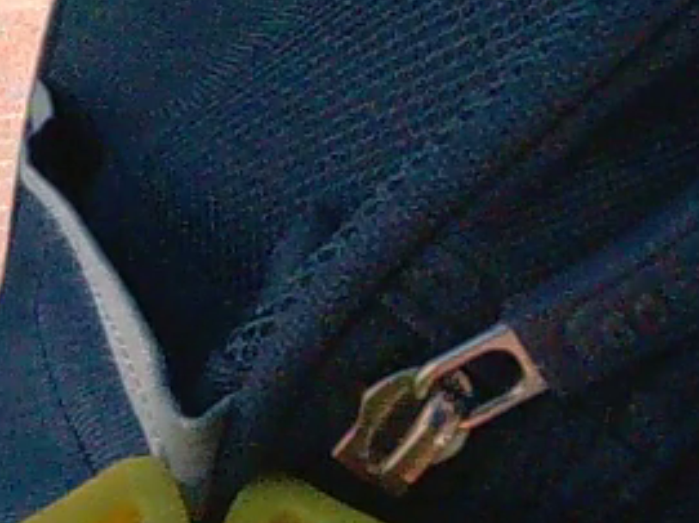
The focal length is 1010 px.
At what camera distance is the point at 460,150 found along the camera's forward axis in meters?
0.087

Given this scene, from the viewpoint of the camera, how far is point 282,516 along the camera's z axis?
8.2 cm

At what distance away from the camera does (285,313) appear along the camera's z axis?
8.9 cm

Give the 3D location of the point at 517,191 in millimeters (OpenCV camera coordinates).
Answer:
(14, -6, 89)

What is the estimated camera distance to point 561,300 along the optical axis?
0.289 feet

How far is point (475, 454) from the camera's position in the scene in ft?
0.310

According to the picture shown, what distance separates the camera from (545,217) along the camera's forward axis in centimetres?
9.1

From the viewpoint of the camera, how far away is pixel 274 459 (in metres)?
0.090

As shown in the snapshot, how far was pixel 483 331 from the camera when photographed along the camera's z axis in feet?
0.298

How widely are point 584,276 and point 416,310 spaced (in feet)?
0.046

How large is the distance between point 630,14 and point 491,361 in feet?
0.103

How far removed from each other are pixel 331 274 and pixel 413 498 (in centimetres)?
2.2

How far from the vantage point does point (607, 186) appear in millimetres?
91

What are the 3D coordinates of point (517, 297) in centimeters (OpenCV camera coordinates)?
(1.4, 0.3, 9.0)

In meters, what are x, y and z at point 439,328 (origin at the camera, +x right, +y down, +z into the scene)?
(0.008, 0.006, 0.091)
